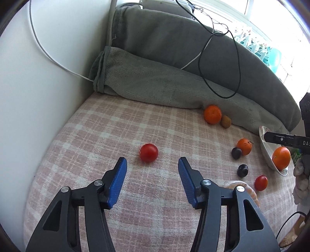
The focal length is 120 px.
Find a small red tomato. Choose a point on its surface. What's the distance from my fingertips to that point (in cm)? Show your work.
Where the fingertips would meet: at (152, 159), depth ≈ 13.1 cm
Small red tomato: at (149, 152), depth ≈ 15.0 cm
Forward = object depth − fingertip depth = 15.0 − 13.1 = 1.9 cm
Right of the fingertips ≈ -0.4 cm
Down from the fingertips ≈ -0.4 cm
Distance = √(forward² + right² + down²) = √(1.9² + (-0.4)² + (-0.4)²) = 2.0 cm
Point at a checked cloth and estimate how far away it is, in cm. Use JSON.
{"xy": [108, 124], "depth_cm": 18.8}
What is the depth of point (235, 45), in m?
0.18
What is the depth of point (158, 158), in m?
0.17
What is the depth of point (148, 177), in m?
0.14
